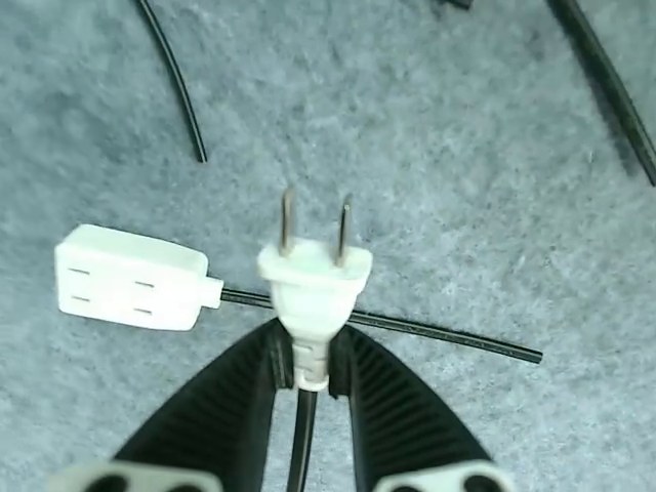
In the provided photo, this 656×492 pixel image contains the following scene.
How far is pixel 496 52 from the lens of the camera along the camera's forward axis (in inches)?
5.73

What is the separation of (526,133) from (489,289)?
0.197ft

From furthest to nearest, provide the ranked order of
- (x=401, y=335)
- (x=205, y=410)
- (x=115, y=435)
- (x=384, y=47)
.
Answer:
(x=115, y=435) > (x=401, y=335) > (x=384, y=47) > (x=205, y=410)

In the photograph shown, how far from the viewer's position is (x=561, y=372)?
0.642 feet

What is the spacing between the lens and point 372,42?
145mm

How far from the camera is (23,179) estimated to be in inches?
6.62

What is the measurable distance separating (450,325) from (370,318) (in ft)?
0.107

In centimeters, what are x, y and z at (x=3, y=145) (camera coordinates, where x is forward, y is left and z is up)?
(16.3, 11.9, 3.6)

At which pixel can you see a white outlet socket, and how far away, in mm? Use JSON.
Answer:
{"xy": [127, 279], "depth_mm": 162}

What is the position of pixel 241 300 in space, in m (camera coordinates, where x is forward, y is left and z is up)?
(0.182, 0.039, -0.021)

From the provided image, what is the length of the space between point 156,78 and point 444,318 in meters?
0.137

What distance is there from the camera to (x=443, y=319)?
0.187 meters

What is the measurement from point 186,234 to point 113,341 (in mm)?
63

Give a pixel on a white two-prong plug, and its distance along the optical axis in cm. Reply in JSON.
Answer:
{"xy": [312, 279], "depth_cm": 9.5}

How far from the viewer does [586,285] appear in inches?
7.01

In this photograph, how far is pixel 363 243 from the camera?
17.4cm

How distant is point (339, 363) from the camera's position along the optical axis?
108mm

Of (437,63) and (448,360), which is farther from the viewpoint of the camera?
(448,360)

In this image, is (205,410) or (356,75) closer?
(205,410)
